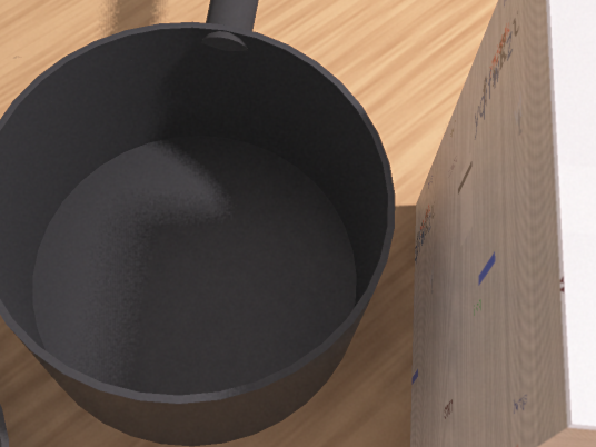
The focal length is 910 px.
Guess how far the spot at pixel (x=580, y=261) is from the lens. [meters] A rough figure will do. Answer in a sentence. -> The spot at pixel (x=580, y=261) lies at roughly 0.22m from the camera.
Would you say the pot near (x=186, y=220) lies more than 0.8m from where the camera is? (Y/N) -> N.
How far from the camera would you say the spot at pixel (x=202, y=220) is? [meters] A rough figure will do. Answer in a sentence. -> The spot at pixel (x=202, y=220) lies at roughly 0.46m from the camera.
